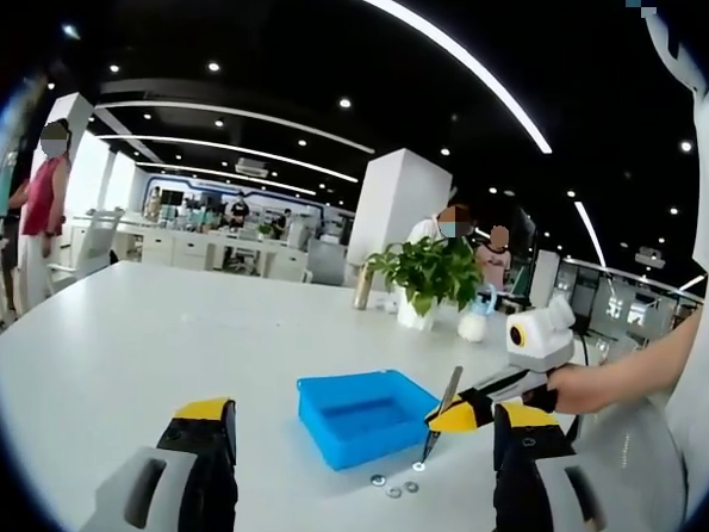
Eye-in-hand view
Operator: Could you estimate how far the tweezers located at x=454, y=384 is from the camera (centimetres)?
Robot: Looks like 22.6 cm.
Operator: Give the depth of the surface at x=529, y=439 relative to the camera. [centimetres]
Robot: Estimated at 5.7 cm.
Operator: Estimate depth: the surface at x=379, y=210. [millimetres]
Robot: Somewhere near 3168 mm.
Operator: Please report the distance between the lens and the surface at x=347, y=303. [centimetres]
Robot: 97.5 cm or so.
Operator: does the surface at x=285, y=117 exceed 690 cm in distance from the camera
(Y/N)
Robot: N
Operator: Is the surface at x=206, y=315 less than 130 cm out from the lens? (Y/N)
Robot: Y
